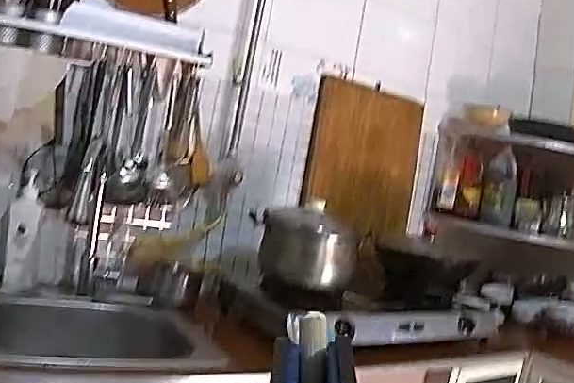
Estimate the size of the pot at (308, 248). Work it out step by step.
Actual size ≈ 25.2 cm
Opposite edges: (257, 258), (360, 241)
Apparent size = √((360 − 257)² + (258 − 241)²) = 104 px
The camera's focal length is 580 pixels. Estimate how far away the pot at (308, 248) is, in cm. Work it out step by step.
Depth = focal length × actual size / apparent size = 580 × 25.2 / 104 = 140.5 cm
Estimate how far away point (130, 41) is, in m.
1.357
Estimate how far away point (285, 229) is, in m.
1.373
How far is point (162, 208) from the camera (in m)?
1.499
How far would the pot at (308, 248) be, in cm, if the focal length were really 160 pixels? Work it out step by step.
Depth = focal length × actual size / apparent size = 160 × 25.2 / 104 = 38.8 cm
